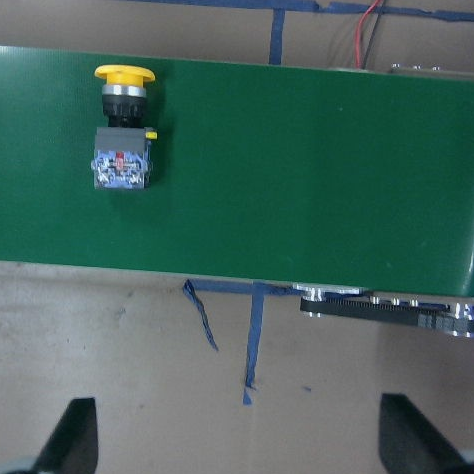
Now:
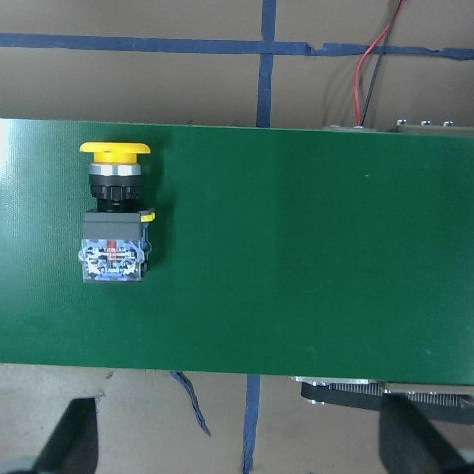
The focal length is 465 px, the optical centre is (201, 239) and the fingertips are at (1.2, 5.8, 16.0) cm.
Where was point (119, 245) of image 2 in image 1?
[126, 156]
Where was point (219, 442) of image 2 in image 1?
[225, 357]
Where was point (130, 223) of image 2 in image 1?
[136, 137]
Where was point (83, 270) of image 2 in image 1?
[94, 178]
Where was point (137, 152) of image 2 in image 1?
[144, 75]
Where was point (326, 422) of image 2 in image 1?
[321, 340]
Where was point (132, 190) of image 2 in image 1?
[138, 109]
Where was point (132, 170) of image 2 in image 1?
[139, 92]
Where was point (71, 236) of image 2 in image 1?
[86, 151]
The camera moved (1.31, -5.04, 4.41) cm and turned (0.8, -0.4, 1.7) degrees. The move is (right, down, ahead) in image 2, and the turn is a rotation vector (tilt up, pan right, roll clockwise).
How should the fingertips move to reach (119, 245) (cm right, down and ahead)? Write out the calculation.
In image 1: (126, 156)
Lens distortion: small
Without the rotation = (126, 156) rotated by (-0.8, 0.4, -1.7) degrees = (127, 165)
Disparity in y = 165 − 245 = -80 px
Pixels from centre = 165 − 239 = -74 px
Depth = (focal length × move down − pixels from centre × move ahead) ÷ disparity = (465 × (-5.04) − (-74) × 4.41) ÷ (-80) = (-2343.6 − (-326.34)) ÷ (-80) = -2017.26 ÷ (-80) = 25.2 cm
Right of the camera = (x − centre x) × depth ÷ focal length = (119 − 201) × 25.2 ÷ 465 = -4.4 cm
Down from the camera = (y − centre y) × depth ÷ focal length = (245 − 239) × 25.2 ÷ 465 = 0.3 cm
Offset = (right, down, depth) − fingertips = (-4.4, 0.3, 25.2) − (1.2, 5.8, 16.0) = (-5.6, -5.5, 9.2) cm
Between the fingers? no
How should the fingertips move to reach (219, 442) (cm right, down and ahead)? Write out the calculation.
In image 1: (225, 357)
Lens distortion: small
Without the rotation = (225, 357) rotated by (-0.8, 0.4, -1.7) degrees = (232, 363)
Disparity in y = 363 − 442 = -79 px
Pixels from centre = 363 − 239 = 124 px
Depth = (focal length × move down − pixels from centre × move ahead) ÷ disparity = (465 × (-5.04) − 124 × 4.41) ÷ (-79) = (-2343.6 − 546.84) ÷ (-79) = -2890.44 ÷ (-79) = 36.6 cm
Right of the camera = (x − centre x) × depth ÷ focal length = (219 − 201) × 36.6 ÷ 465 = 1.4 cm
Down from the camera = (y − centre y) × depth ÷ focal length = (442 − 239) × 36.6 ÷ 465 = 16.0 cm
Offset = (right, down, depth) − fingertips = (1.4, 16.0, 36.6) − (1.2, 5.8, 16.0) = (0.2, 10.2, 20.6) cm
Between the fingers? no
